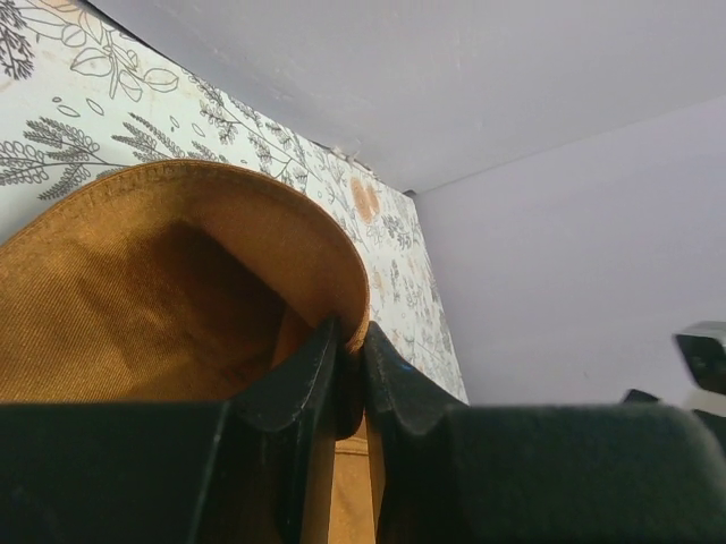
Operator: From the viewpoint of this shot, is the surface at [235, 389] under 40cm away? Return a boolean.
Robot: True
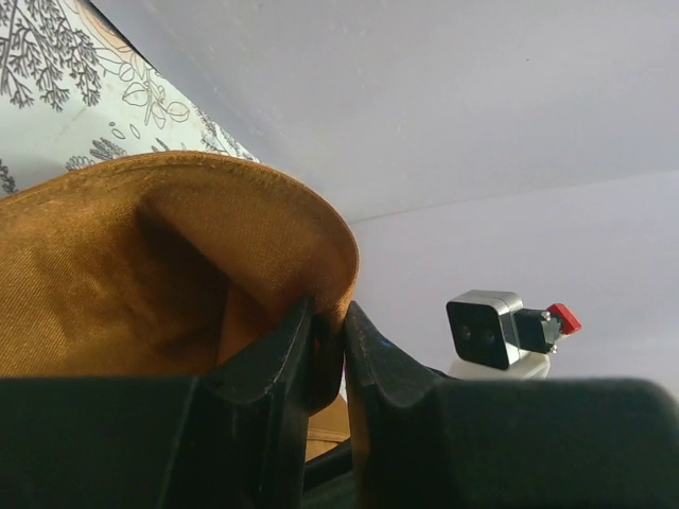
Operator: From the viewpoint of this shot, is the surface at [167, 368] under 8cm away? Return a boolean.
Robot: False
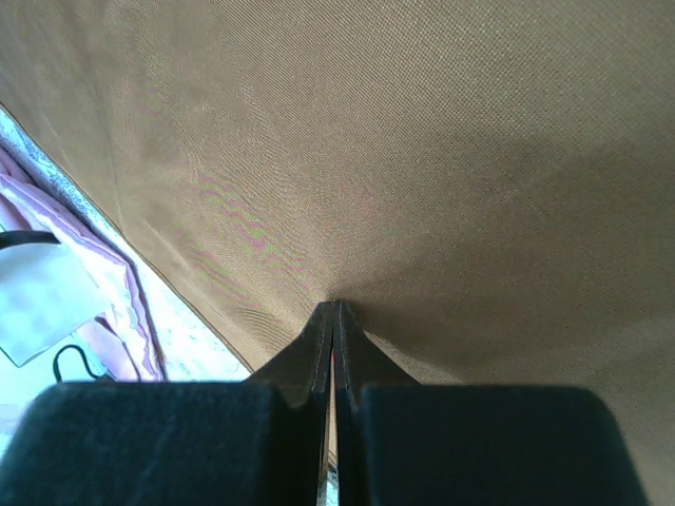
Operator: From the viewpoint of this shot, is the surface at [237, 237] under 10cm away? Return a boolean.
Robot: False
